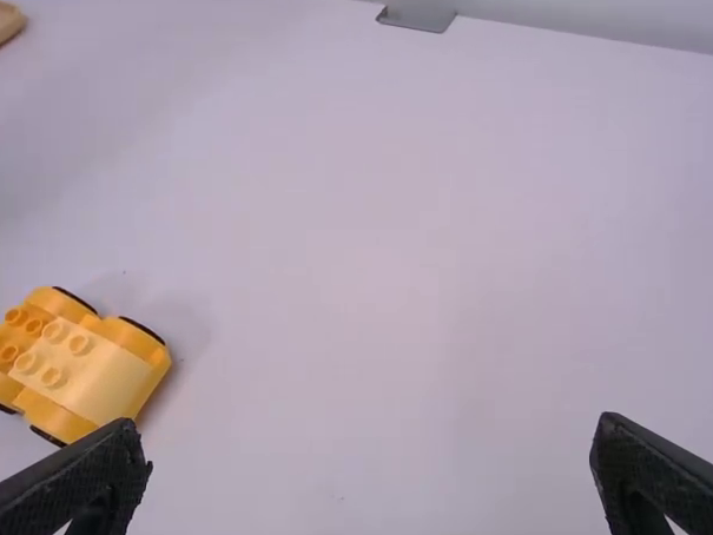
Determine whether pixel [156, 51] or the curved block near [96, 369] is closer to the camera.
the curved block near [96, 369]
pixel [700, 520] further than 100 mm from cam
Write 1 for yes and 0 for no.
0
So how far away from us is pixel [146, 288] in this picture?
264 mm
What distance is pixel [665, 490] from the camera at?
71 mm
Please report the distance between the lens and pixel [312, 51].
383 mm
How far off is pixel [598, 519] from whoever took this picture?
175 mm
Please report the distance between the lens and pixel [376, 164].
299 mm
